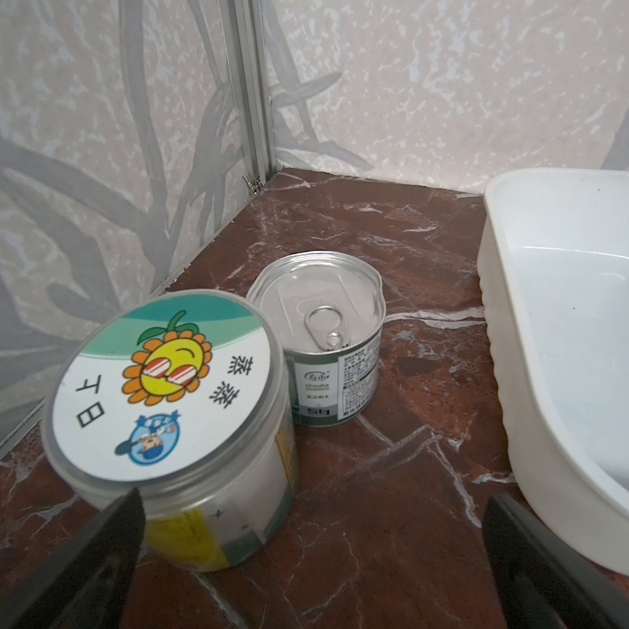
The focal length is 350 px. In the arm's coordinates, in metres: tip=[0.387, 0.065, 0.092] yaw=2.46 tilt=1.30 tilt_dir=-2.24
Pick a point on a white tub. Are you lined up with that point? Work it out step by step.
White tub: pixel (627, 354)
Spot straight below the gripper: (321, 591)
Error right in the picture ≈ 0.202 m
Error up in the picture ≈ 0.115 m
Picture right, in the arm's axes = (cos(yaw), sin(yaw)) = (cos(2.46), sin(2.46)) = (-0.777, 0.630)
Picture up, in the arm's axes = (-sin(yaw), cos(yaw)) = (-0.630, -0.777)
Move = error right · picture right + error up · picture up = 0.202 · (-0.777, 0.630) + 0.115 · (-0.630, -0.777) = (-0.229, 0.038) m
Goal = tip + move = (0.387, 0.065) + (-0.229, 0.038) = (0.158, 0.103) m
Length of the move = √((-0.229)² + 0.038²) = 0.232 m
Lined up (within 0.02 m)? 0.232 ≥ 0.02, so no
